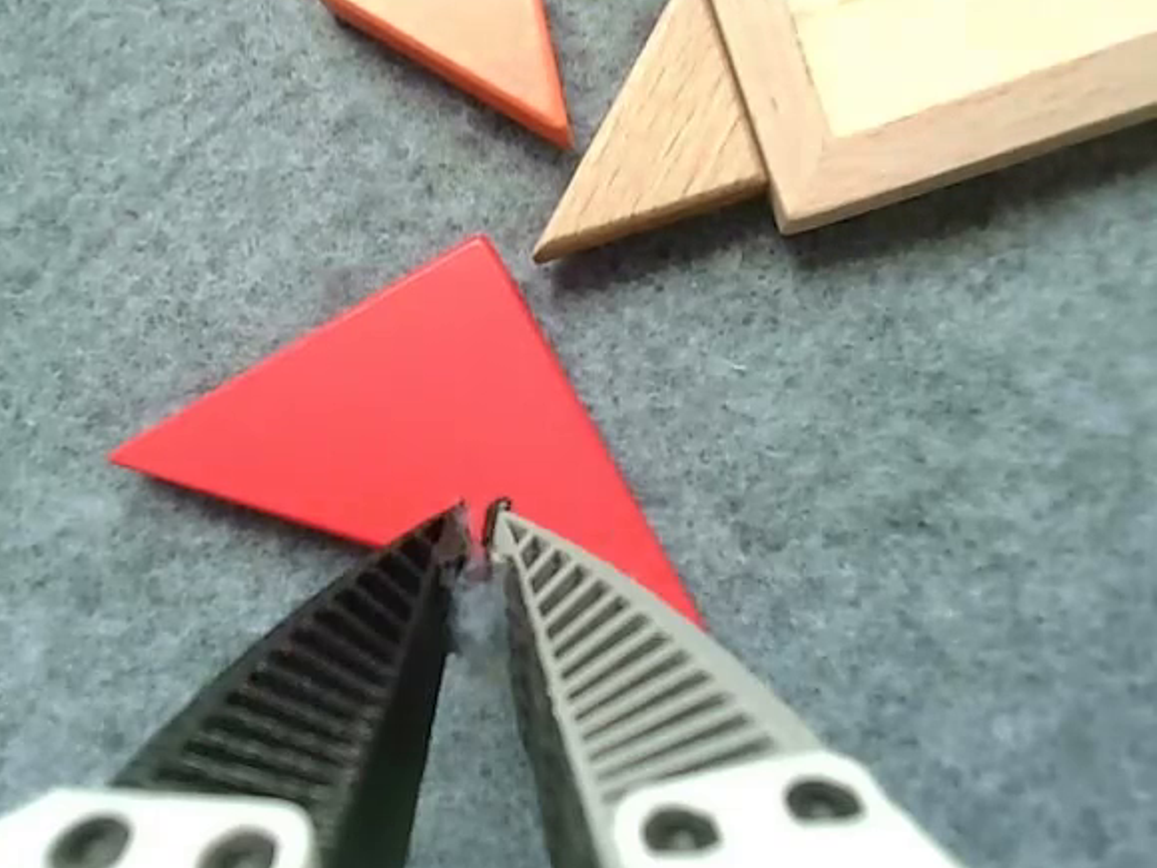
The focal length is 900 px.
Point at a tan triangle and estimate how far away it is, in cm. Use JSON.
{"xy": [671, 152], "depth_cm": 12.7}
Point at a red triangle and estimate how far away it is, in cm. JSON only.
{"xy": [427, 402], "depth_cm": 13.1}
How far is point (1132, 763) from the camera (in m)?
0.119
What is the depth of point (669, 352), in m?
0.134
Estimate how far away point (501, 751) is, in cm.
13.4
